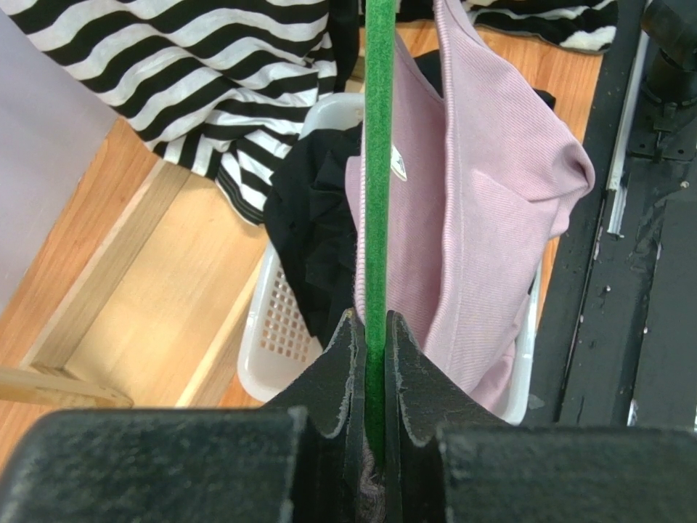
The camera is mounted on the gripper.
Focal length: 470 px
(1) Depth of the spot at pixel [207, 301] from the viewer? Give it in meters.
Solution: Roughly 0.605 meters from the viewpoint.
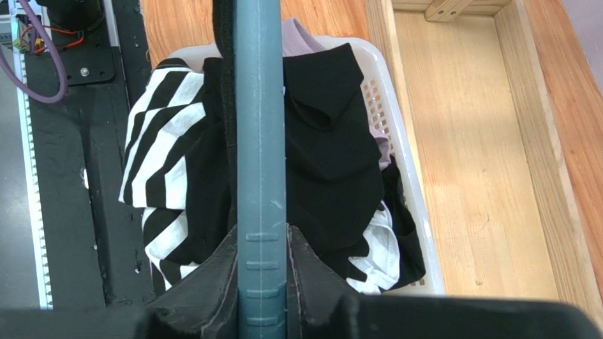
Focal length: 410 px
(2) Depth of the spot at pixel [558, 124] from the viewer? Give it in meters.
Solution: Roughly 0.683 meters from the viewpoint.
